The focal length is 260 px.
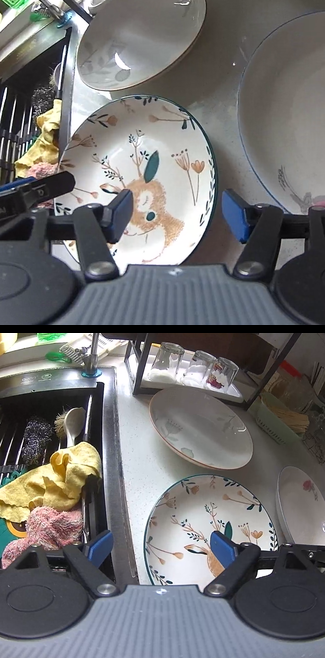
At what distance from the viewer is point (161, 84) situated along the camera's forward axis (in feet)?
0.907

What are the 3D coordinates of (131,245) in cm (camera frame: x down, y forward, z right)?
(8.4, 24.3, -3.1)

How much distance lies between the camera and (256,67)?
19.8cm

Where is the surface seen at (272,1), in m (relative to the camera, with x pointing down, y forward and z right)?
(-0.190, 0.237, 0.132)

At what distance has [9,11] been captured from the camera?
531 millimetres

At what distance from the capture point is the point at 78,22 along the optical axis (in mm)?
405

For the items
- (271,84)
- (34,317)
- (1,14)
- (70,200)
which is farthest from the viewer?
(1,14)

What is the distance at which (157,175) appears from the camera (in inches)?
9.86

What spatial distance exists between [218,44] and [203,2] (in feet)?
0.168

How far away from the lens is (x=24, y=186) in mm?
184

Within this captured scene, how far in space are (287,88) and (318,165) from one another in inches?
2.96

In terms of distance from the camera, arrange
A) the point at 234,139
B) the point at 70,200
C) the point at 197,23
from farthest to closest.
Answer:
the point at 70,200 > the point at 197,23 > the point at 234,139

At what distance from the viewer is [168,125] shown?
0.821 ft

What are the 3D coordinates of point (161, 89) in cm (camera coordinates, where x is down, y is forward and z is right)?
(-8.2, 27.5, -0.2)

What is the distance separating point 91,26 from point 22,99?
334mm

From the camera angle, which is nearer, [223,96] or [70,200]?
[223,96]

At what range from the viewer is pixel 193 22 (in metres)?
0.269

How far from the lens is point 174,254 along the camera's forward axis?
211 mm

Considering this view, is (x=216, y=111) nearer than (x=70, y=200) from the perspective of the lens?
Yes

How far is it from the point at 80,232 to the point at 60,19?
1.643ft

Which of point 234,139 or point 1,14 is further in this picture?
point 1,14

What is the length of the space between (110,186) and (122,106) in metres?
0.089
